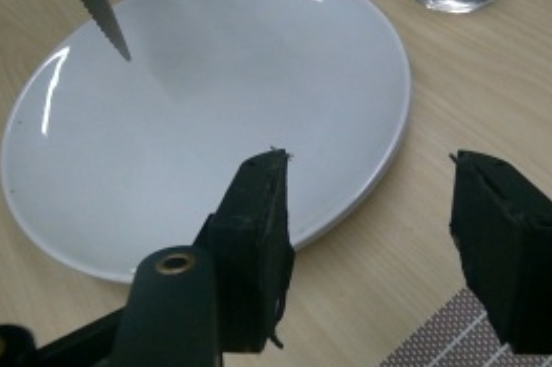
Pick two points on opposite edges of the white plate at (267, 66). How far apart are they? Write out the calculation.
Real size: about 19.7 cm
Edge pixels: (2, 161), (411, 76)
Size in the image = sqrt((411 - 2)^2 + (161 - 76)^2) = 418 px
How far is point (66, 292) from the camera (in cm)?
19.8
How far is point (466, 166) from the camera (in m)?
0.09
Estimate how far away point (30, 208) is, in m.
0.20
